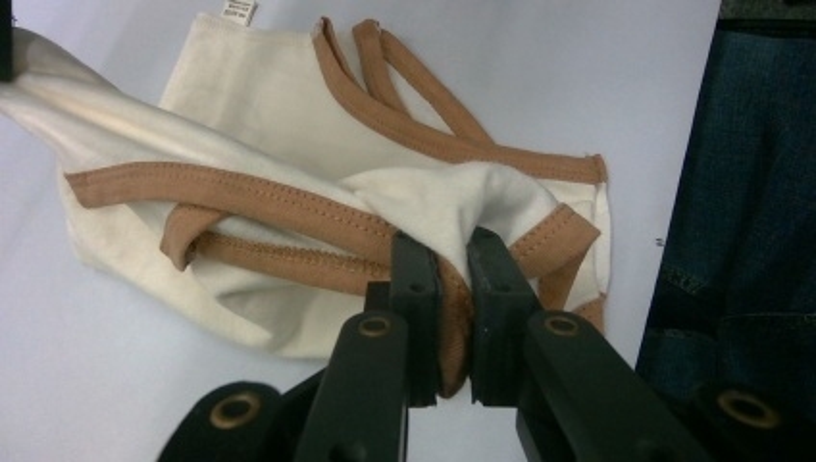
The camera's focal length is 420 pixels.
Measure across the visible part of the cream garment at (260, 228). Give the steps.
Actual span ≈ 12.2 cm
Opposite edges: (214, 327), (326, 91)
Span in the image = √((326 − 214)² + (327 − 91)²) = 261 px
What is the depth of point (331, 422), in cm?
5.1
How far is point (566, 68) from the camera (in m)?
0.185
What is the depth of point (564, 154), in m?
0.171
